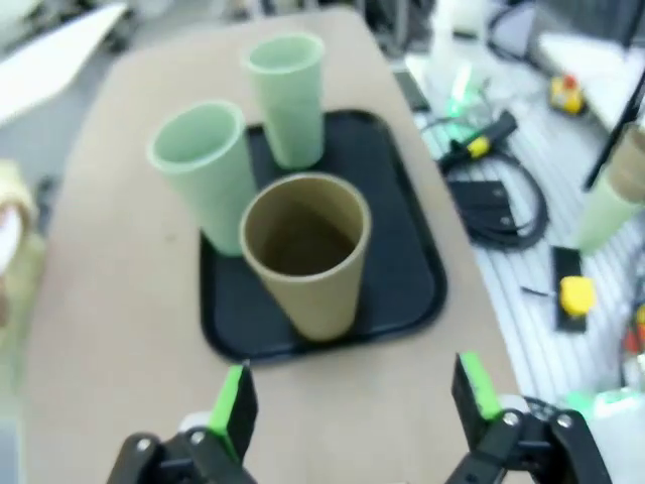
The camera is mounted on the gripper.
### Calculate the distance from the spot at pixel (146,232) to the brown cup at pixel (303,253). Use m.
0.25 metres.

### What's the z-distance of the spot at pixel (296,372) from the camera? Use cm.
35 centimetres.

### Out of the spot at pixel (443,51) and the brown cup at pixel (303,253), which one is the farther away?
The spot at pixel (443,51).

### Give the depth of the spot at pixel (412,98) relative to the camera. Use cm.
74 centimetres.

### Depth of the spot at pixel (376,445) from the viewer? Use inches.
12 inches.

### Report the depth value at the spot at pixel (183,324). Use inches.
15 inches.

